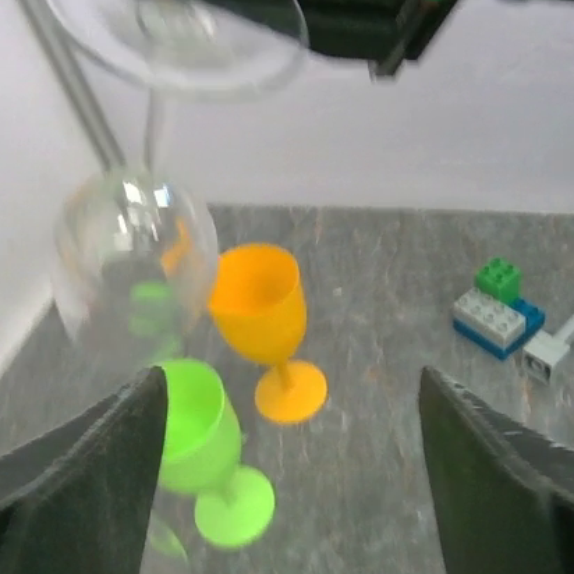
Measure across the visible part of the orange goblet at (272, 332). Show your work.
Real size ≈ 6.6 cm
Edges: (228, 343), (306, 325)
Size in pixels = √((306 − 228)² + (343 − 325)²) = 80 px
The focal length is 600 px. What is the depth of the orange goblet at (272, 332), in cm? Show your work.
Distance from the camera = focal length × real size ÷ size in pixels = 600 × 6.6 ÷ 80 = 49.5 cm
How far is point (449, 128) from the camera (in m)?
0.71
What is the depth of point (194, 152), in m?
0.85
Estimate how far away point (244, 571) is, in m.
0.50
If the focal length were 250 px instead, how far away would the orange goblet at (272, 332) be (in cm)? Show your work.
Distance from the camera = focal length × real size ÷ size in pixels = 250 × 6.6 ÷ 80 = 20.6 cm
